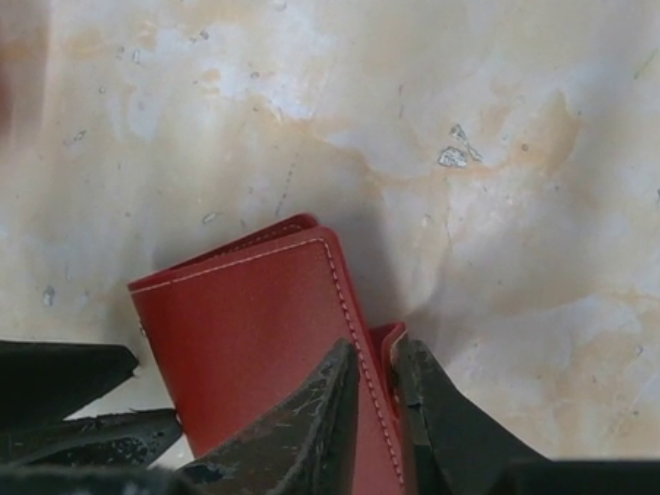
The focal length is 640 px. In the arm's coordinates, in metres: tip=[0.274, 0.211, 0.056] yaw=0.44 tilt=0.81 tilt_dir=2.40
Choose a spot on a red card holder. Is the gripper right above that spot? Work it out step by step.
Red card holder: pixel (248, 311)
Where the gripper would land: (435, 314)
Offset right in the image: about -0.051 m
Offset up in the image: about 0.001 m
Image right, in the arm's axes = (cos(yaw), sin(yaw)) = (cos(0.44), sin(0.44)) = (0.905, 0.426)
Image up, in the arm's axes = (-sin(yaw), cos(yaw)) = (-0.426, 0.905)
Move = offset right * image right + offset up * image up = -0.051 * (0.905, 0.426) + 0.001 * (-0.426, 0.905) = (-0.047, -0.021) m
Goal = tip + move = (0.274, 0.211) + (-0.047, -0.021) = (0.227, 0.190) m
Distance to move = sqrt((-0.047)^2 + (-0.021)^2) = 0.051 m
Lined up (within 0.02 m)? 0.051 >= 0.02, so no
